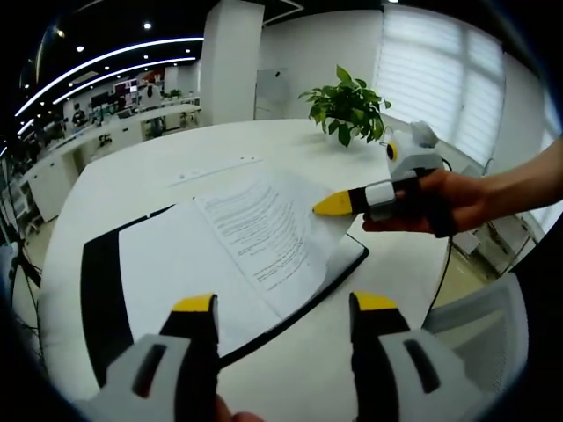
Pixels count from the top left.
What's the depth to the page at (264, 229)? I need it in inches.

Roughly 12.3 inches.

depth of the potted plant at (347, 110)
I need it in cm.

Roughly 66.4 centimeters.

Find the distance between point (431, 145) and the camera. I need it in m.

Roughly 0.169 meters.

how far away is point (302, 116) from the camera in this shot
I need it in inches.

Roughly 110.2 inches.

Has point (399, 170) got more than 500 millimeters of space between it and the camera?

No.

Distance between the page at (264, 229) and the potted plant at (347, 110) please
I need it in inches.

Roughly 25.5 inches.

